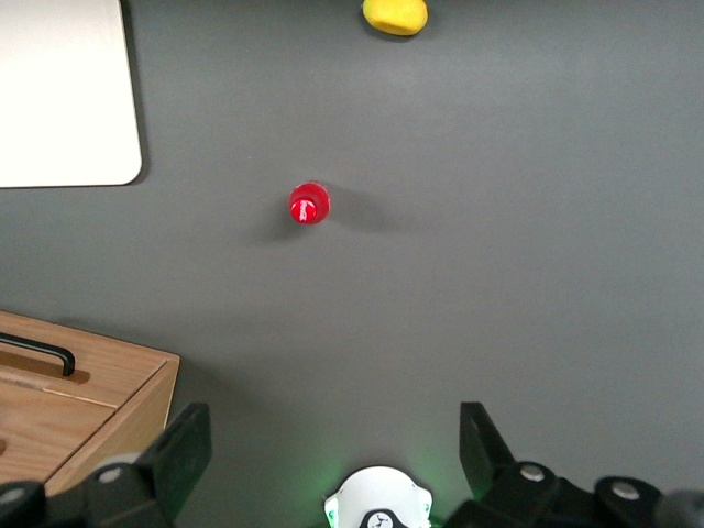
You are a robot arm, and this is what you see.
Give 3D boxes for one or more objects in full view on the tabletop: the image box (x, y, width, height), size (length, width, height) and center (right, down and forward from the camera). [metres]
red bottle: [288, 180, 42, 44]; [0.044, 0.043, 0.166]; [-0.052, -0.082, 0.546] m

